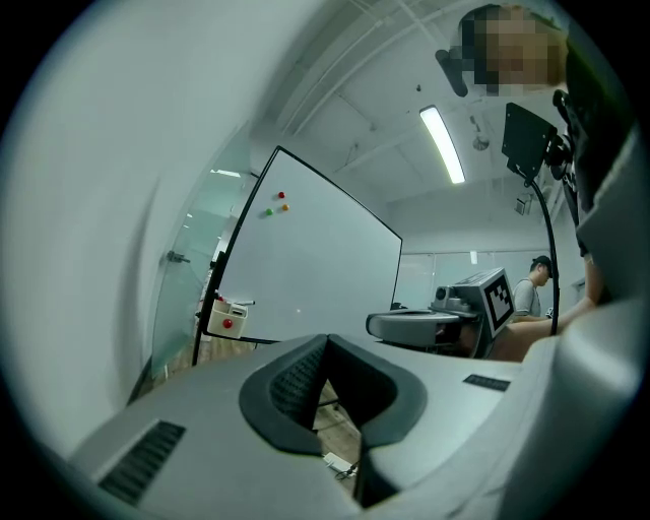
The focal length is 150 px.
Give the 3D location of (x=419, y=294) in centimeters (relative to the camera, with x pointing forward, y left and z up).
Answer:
(284.6, -197.6, -72.7)

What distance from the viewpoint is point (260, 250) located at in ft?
1.96

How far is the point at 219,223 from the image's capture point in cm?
153.6

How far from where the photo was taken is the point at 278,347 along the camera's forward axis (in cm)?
8.5

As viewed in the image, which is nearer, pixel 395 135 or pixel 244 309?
pixel 244 309

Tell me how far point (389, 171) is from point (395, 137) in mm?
1088

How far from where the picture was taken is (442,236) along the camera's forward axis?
2.77 meters

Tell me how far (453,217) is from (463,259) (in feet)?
3.03

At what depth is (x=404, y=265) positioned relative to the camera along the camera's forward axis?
128.43 inches

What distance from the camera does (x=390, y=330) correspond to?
0.15m

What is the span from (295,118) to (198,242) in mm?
2459

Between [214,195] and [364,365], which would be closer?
[364,365]

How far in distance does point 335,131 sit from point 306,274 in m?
2.75

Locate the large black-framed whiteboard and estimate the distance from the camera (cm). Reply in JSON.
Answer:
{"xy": [315, 265], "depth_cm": 74.2}

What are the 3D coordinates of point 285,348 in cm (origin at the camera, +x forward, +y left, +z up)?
(8.5, 2.4, -5.5)

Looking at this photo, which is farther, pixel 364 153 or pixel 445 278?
pixel 445 278

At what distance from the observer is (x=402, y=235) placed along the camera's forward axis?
11.334 ft

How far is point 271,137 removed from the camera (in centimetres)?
206.4
